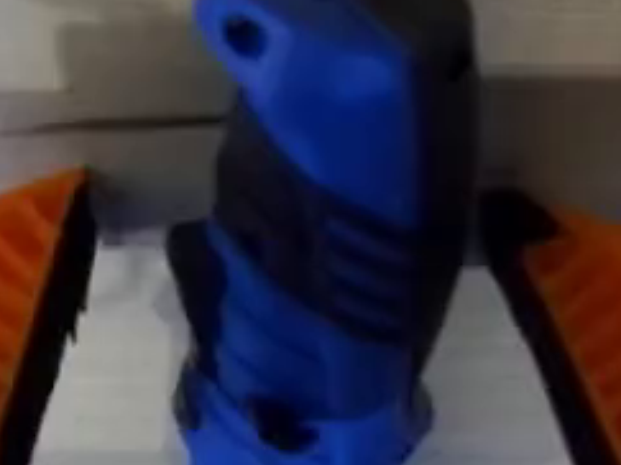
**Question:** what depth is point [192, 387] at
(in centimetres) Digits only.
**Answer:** 21.1

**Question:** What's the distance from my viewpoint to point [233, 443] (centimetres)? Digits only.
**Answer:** 20.1

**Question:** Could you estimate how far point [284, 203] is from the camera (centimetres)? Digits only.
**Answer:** 15.5

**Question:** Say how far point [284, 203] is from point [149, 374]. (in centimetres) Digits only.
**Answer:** 10.1

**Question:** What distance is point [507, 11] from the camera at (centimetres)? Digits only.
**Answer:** 16.8

